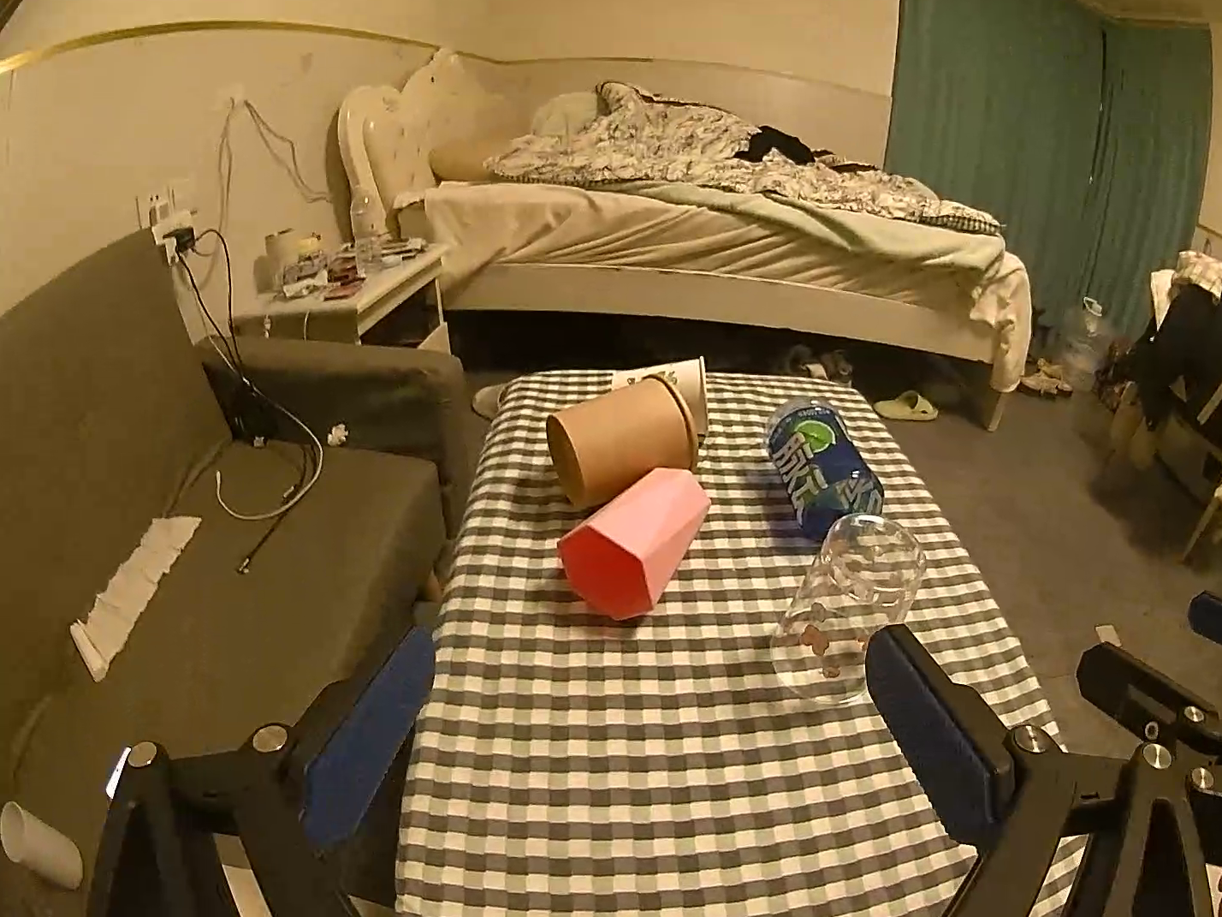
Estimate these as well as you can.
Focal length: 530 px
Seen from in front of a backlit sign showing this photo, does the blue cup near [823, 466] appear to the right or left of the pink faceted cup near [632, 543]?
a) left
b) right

b) right

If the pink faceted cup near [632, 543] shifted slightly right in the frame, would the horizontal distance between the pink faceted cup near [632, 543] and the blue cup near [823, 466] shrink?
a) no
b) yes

b) yes

